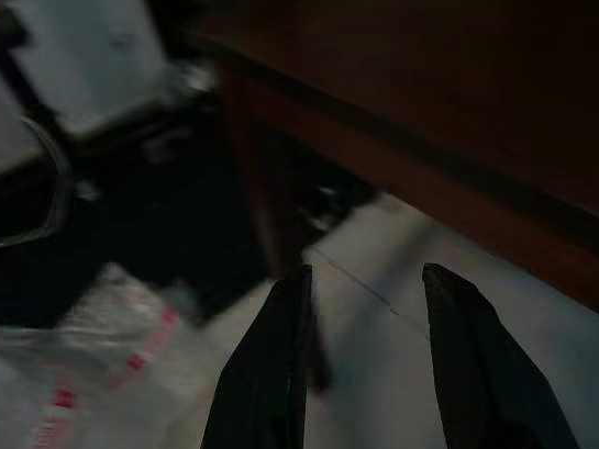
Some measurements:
sensor-to-point at (x=381, y=112) distance (centimetres)	25.8
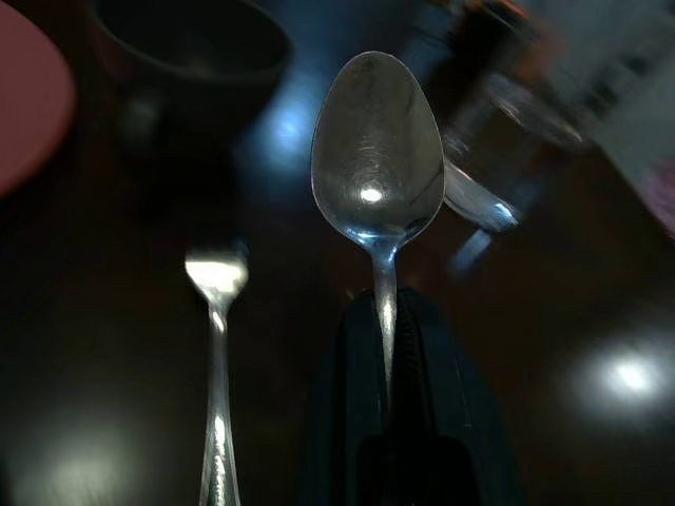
sensor-to-point at (x=124, y=356) distance (centimetres)	16.3
